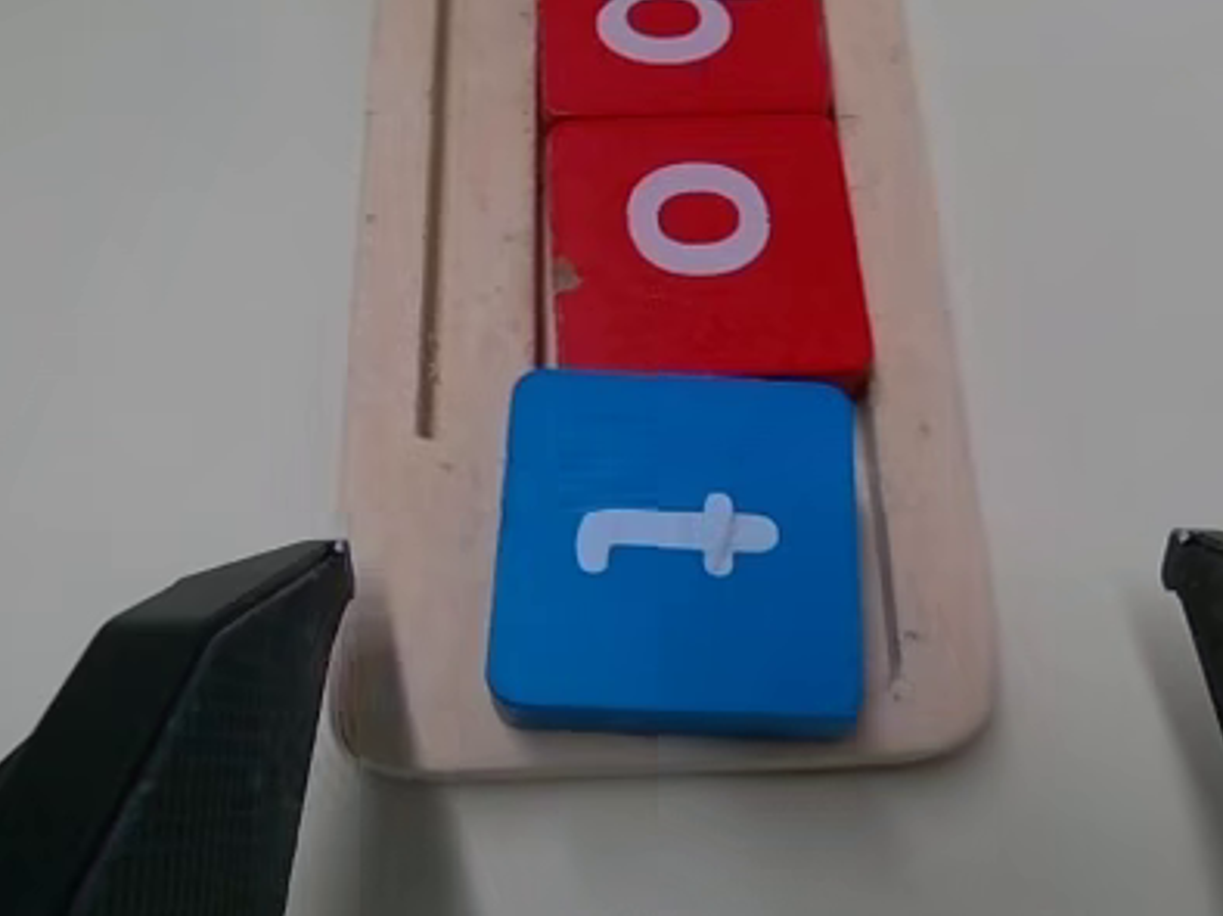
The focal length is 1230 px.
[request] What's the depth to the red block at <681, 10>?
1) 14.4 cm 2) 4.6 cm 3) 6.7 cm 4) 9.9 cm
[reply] 1
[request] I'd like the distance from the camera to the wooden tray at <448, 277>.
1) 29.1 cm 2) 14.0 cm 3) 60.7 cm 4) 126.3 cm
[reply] 2
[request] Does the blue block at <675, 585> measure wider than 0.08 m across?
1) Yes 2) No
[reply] 2
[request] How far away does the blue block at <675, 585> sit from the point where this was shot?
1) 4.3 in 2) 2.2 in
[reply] 1
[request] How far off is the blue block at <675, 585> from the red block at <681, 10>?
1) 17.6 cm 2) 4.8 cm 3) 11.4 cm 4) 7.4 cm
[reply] 4
